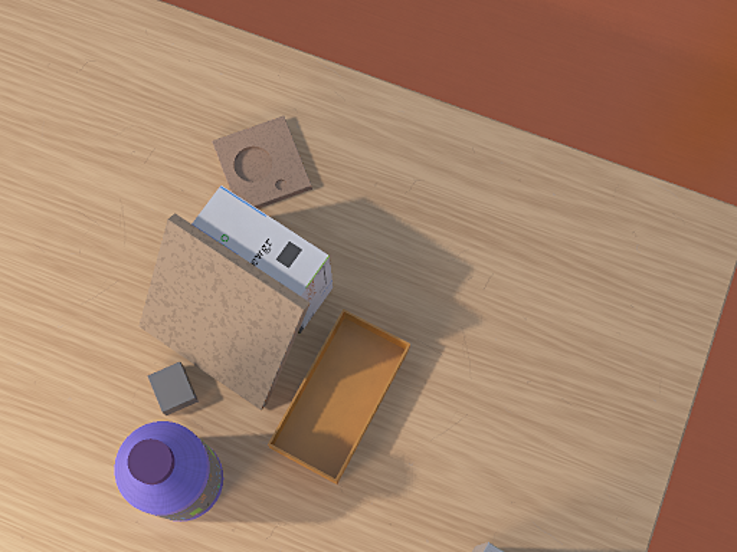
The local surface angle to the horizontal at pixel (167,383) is 0 deg.
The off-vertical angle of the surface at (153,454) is 90 deg.
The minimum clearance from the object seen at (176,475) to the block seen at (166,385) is 2.0 cm.
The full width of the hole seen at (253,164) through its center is 3.3 cm.
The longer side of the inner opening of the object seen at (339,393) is 12.1 cm.
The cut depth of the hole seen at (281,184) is 0.4 cm.
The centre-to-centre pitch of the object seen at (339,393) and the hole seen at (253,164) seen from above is 21.4 cm.
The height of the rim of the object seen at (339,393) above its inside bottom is 2.2 cm.
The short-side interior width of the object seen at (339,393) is 5.8 cm.
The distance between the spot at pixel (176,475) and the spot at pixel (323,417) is 16.2 cm.
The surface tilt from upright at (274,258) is 90 deg.
